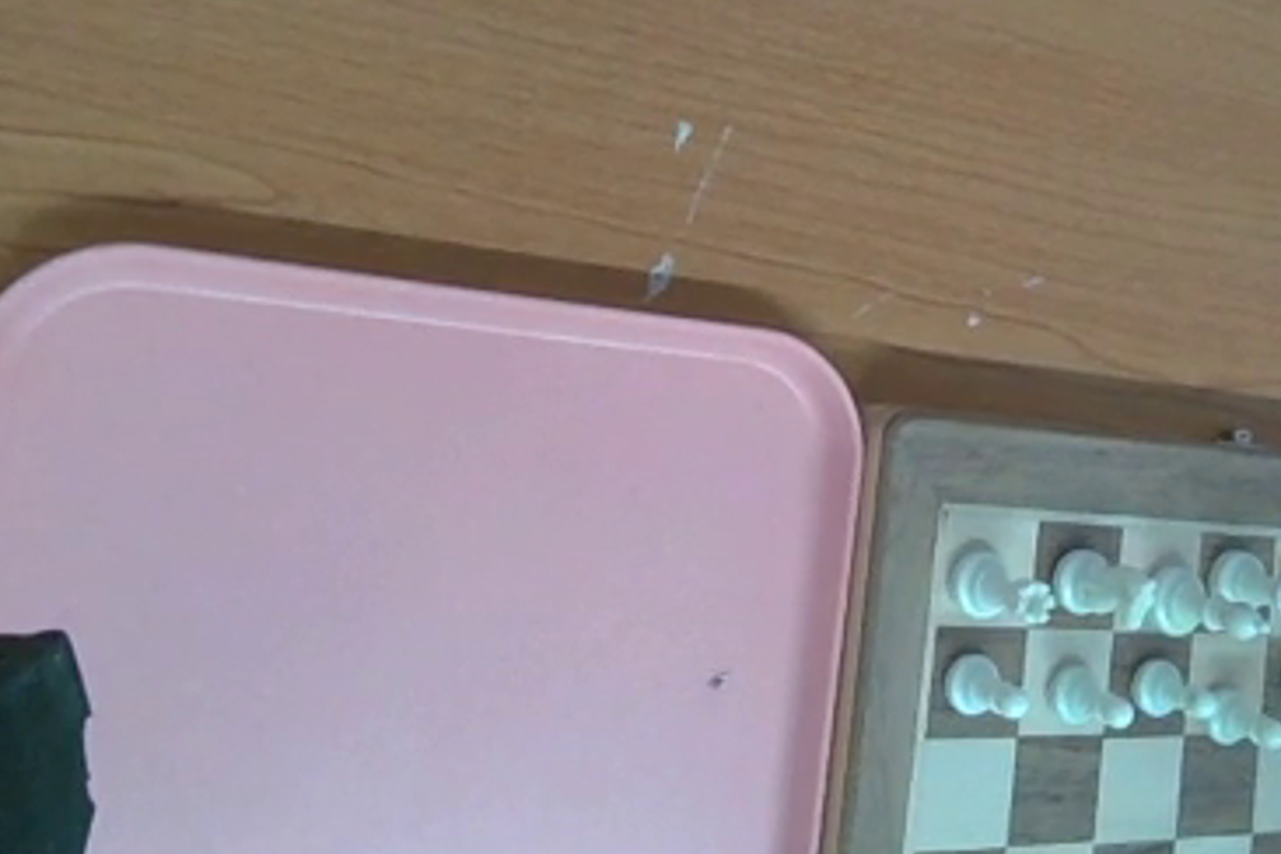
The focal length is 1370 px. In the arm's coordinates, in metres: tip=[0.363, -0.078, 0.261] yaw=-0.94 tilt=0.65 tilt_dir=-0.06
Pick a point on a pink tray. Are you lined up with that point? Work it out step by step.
Pink tray: pixel (446, 589)
Spot straight below the gripper: (255, 429)
Offset right in the image ~ 0.045 m
Offset up in the image ~ -0.040 m
Image right, in the arm's axes = (cos(yaw), sin(yaw)) = (cos(-0.94), sin(-0.94)) = (0.590, -0.808)
Image up, in the arm's axes = (-sin(yaw), cos(yaw)) = (0.808, 0.590)
Move = offset right * image right + offset up * image up = 0.045 * (0.590, -0.808) + (-0.040) * (0.808, 0.590) = (-0.006, -0.060) m
New position = tip + move = (0.363, -0.078) + (-0.006, -0.060) = (0.357, -0.138) m
Length of the move = sqrt((-0.006)**2 + (-0.060)**2) = 0.060 m
Lined up (within 0.02 m)? 0.060 >= 0.02, so no
